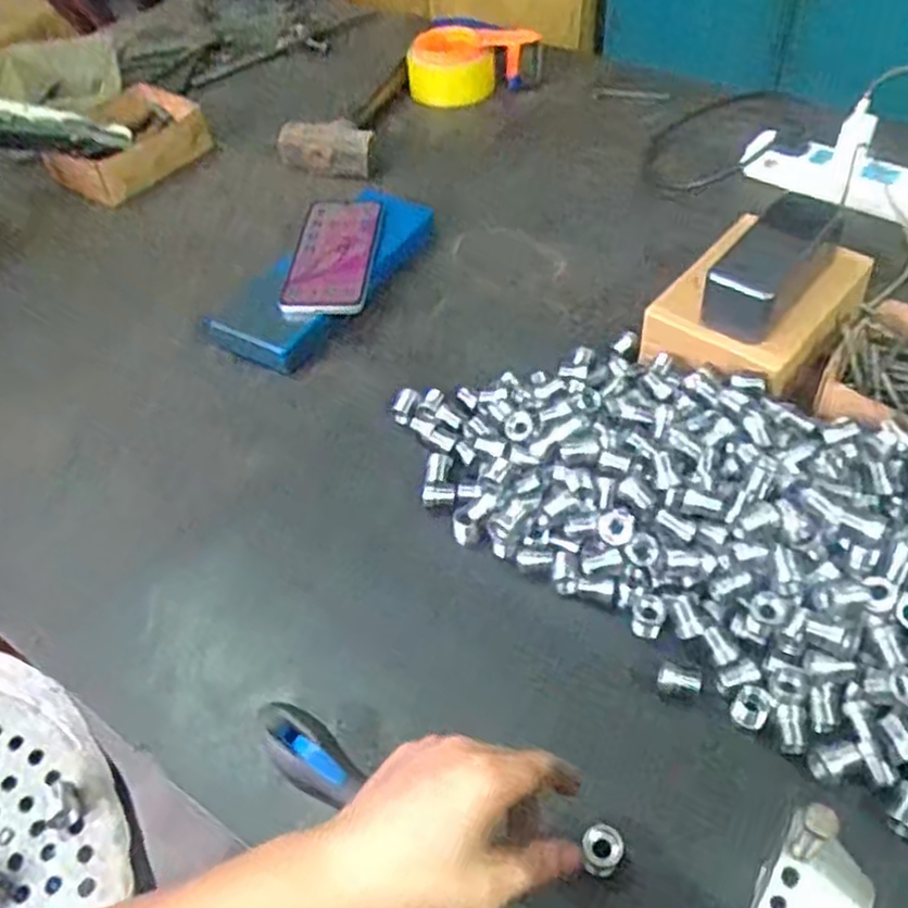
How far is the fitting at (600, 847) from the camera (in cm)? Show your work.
Edges: (603, 823), (603, 878)
Real size across the line of sight ≈ 2.9 cm
Apparent size = 878 - 823 = 55 px
Focal length ≈ 810 px
Depth = focal length × real size / apparent size = 810 × 2.9 / 55 = 42.7 cm
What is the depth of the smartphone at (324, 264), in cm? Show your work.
Edges: (343, 201), (319, 315)
Real size across the line of sight ≈ 10.9 cm
Apparent size = √((343 - 319)² + (315 - 201)²) = 116 px
Depth = focal length × real size / apparent size = 810 × 10.9 / 116 = 76.1 cm
